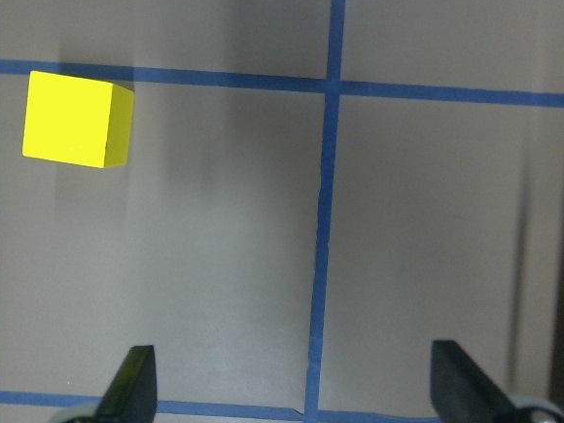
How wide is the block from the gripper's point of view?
2.5 inches
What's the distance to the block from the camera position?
10.5 inches
